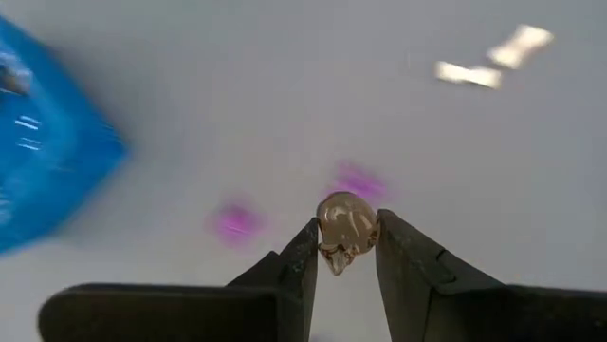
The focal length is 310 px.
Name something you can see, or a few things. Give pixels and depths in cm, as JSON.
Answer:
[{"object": "blue basket", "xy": [43, 162], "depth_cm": 15.2}, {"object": "small brownish skull-shaped plastic trinket", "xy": [345, 226], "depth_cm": 9.3}]

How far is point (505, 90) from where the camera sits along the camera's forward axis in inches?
6.50

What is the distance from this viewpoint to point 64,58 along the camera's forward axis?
0.225 m

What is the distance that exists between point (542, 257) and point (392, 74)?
12.5 centimetres

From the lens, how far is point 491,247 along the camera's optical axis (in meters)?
0.160

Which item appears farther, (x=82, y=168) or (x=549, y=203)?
(x=82, y=168)

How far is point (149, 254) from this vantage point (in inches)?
7.74

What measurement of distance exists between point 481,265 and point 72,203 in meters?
0.251

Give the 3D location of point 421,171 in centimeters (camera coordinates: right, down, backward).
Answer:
(6.4, -0.1, -17.0)

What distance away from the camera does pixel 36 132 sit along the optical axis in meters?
0.219

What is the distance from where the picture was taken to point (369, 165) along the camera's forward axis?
0.175m

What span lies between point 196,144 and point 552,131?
0.203m

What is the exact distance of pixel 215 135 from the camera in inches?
7.70

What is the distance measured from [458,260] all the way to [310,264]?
0.039m

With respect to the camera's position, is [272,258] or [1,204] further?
[1,204]

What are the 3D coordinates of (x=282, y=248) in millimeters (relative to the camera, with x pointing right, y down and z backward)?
(-6, 18, -76)

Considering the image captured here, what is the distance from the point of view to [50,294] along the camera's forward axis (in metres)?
0.208

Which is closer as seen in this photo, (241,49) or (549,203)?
(549,203)
